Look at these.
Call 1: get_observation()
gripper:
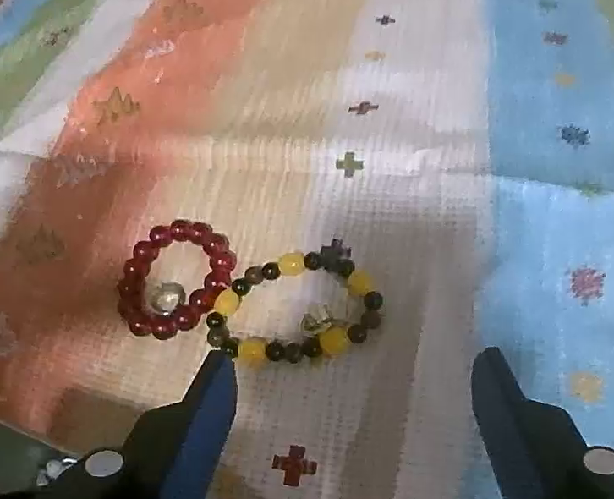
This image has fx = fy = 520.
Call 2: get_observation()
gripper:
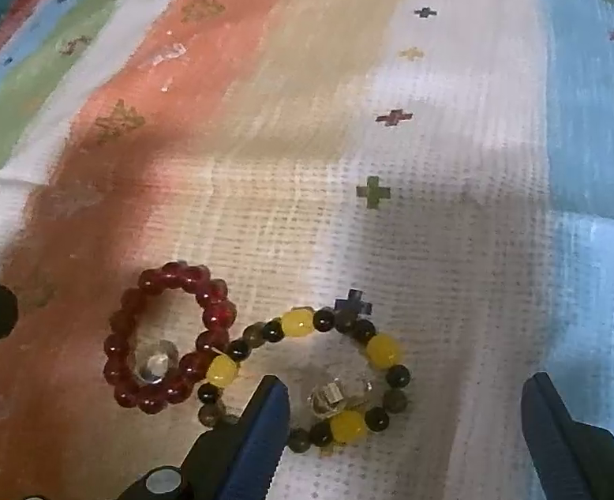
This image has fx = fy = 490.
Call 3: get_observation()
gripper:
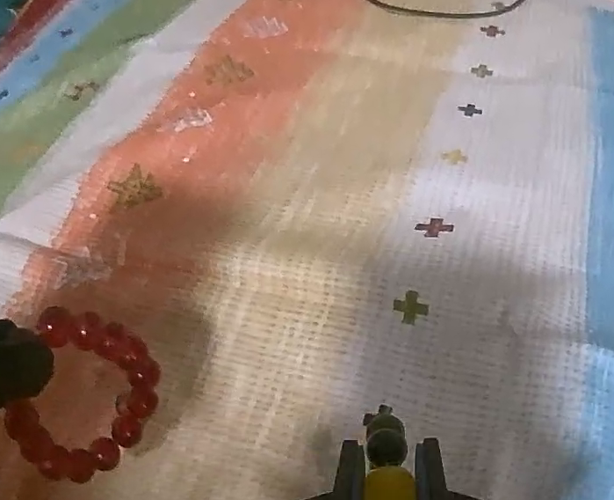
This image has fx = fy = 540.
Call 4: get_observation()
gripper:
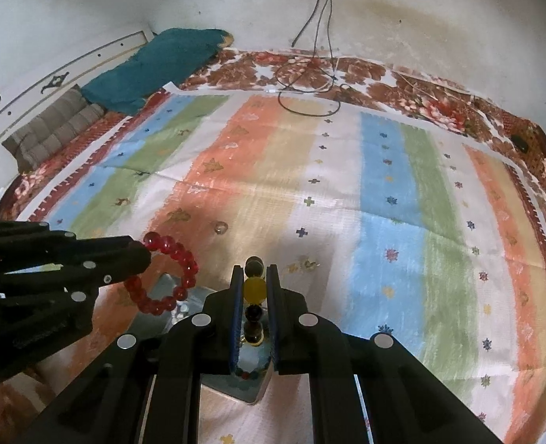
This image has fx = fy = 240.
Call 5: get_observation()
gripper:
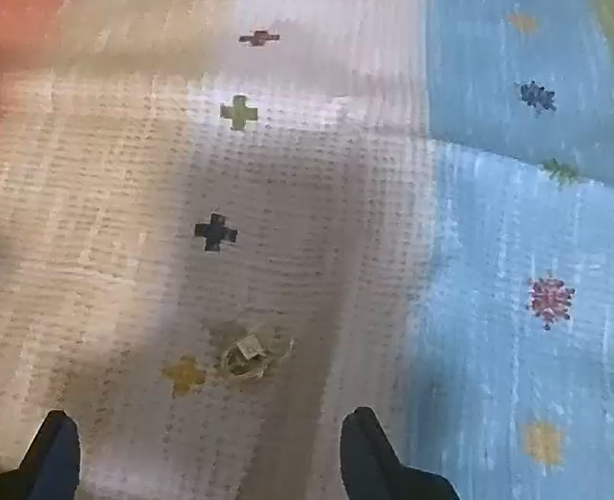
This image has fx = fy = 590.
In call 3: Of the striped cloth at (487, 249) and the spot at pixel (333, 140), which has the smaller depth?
The striped cloth at (487, 249) is closer to the camera.

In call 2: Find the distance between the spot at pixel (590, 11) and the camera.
27.6 cm from the camera.

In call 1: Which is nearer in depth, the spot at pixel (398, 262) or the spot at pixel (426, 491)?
It looks like the spot at pixel (426, 491) is nearer.

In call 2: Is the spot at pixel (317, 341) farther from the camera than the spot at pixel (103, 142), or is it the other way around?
The spot at pixel (103, 142), by depth.

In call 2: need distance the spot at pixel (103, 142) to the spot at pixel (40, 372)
That's roughly 15.4 cm.

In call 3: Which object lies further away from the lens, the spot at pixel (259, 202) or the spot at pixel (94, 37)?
Probably the spot at pixel (94, 37).

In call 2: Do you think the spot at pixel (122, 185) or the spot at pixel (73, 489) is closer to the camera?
The closer one is the spot at pixel (73, 489).

